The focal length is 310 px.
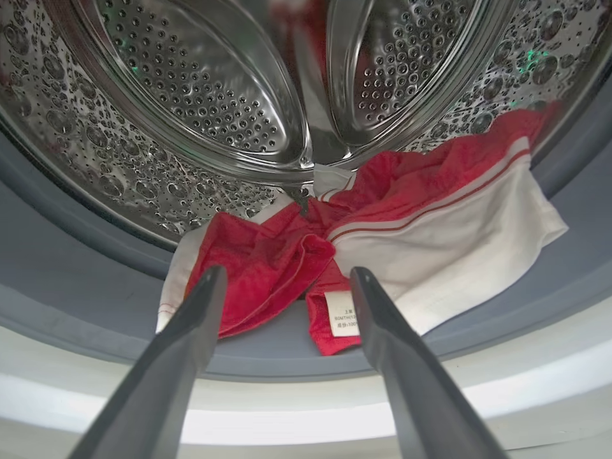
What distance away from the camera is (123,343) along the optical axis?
0.503 ft

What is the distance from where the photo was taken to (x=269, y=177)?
48.2cm

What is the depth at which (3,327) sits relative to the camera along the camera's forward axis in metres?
0.14

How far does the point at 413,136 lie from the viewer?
0.44 metres

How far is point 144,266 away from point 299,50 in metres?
0.33

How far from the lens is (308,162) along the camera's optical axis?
0.49m

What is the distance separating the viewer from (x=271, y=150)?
480 millimetres

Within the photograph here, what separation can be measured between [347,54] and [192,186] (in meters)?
0.26

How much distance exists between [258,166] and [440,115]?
0.26 meters

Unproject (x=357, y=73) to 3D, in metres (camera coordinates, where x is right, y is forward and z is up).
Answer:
(0.066, 0.413, 0.200)

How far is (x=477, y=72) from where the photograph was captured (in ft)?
1.24

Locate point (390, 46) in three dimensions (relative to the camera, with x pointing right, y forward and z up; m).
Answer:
(0.103, 0.395, 0.225)

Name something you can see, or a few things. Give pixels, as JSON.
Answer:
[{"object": "clothes", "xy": [428, 223]}, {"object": "steel drum", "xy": [191, 83]}]

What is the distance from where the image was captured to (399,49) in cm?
39.9
